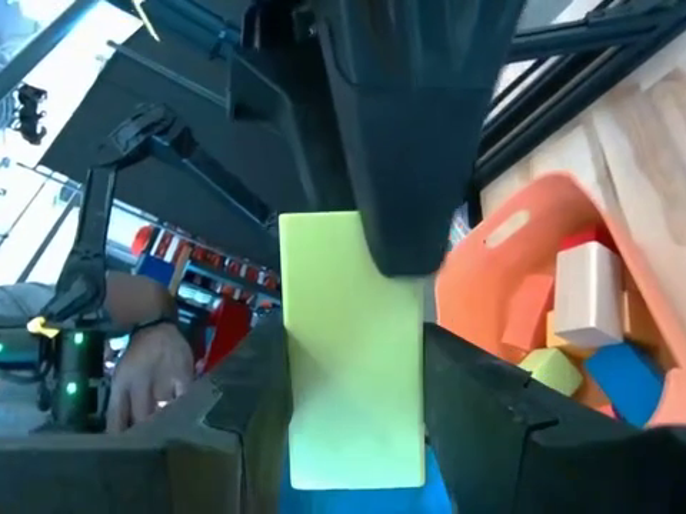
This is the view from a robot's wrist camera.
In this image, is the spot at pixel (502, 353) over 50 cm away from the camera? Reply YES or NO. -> NO
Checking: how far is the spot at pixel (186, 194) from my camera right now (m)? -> 2.042 m
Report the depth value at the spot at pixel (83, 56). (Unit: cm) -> 373.8 cm
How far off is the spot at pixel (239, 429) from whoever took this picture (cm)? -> 6.0 cm
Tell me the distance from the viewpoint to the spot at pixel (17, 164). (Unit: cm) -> 430.8 cm
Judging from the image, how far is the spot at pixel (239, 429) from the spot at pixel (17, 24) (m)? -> 4.560 m
